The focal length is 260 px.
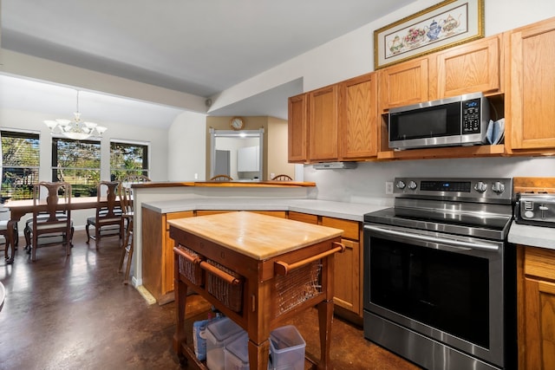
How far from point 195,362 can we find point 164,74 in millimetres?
3724

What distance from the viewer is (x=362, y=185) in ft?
8.50

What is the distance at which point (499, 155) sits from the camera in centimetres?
171

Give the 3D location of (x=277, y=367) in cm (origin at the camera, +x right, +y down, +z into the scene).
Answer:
(0, 90, 128)

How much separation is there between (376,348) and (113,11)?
11.5ft

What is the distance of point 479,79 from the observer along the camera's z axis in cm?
169

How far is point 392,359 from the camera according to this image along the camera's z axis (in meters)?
1.66

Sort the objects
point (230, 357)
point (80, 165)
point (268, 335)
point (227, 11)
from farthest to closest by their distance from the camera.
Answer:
1. point (80, 165)
2. point (227, 11)
3. point (230, 357)
4. point (268, 335)

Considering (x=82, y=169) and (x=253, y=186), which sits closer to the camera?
(x=253, y=186)

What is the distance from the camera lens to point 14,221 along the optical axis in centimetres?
346

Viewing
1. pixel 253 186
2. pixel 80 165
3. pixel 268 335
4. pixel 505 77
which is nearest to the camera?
pixel 268 335

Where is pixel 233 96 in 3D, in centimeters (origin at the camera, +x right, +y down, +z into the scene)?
(-72, -146, 429)

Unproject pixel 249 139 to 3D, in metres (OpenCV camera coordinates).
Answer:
(-0.71, -1.17, 6.57)

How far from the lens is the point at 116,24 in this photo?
2.57m

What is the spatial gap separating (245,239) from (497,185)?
1729 mm

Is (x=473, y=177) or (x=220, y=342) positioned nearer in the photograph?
(x=220, y=342)

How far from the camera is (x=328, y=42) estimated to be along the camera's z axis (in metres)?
2.88

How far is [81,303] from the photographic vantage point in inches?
90.5

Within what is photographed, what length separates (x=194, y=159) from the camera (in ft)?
18.2

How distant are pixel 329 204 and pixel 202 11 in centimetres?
215

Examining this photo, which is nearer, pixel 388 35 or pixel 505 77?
pixel 505 77

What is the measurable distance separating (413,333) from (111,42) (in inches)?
155

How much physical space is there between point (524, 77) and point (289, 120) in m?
1.91
